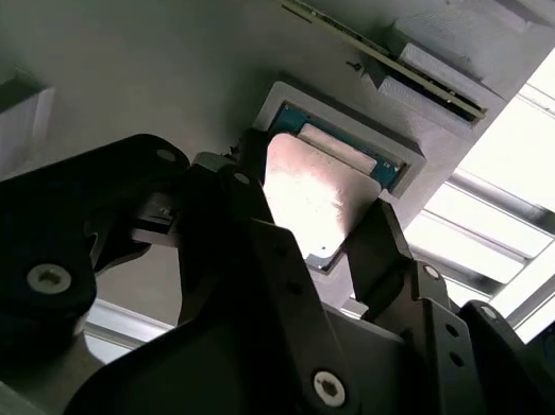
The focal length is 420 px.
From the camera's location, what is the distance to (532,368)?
0.313 feet

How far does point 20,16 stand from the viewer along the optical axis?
13.6cm

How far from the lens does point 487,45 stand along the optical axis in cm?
13.2

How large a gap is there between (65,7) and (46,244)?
98 mm

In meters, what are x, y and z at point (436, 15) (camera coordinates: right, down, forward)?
(0.049, -0.059, 0.129)

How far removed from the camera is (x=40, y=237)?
0.072 meters

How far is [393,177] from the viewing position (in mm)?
148

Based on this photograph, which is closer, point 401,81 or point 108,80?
point 401,81

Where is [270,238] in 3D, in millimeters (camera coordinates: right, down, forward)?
(-1, 7, 92)

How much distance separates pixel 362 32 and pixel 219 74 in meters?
0.049

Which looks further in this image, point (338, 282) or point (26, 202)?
point (338, 282)

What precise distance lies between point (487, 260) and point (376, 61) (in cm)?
11.1

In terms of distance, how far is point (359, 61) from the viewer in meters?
0.137

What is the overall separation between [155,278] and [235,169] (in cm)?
9.7

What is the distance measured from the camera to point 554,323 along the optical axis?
91.3 centimetres

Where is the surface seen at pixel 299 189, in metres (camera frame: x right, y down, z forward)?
(0.008, -0.006, 0.149)

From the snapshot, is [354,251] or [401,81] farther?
[354,251]

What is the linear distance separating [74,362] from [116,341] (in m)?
0.177

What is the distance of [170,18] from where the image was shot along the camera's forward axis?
134mm

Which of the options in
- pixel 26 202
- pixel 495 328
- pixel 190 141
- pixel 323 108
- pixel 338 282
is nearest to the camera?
pixel 26 202

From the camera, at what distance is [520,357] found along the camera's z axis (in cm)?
9.8

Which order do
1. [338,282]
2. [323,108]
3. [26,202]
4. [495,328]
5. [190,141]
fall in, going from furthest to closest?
[338,282], [190,141], [323,108], [495,328], [26,202]

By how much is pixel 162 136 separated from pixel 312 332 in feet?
0.352
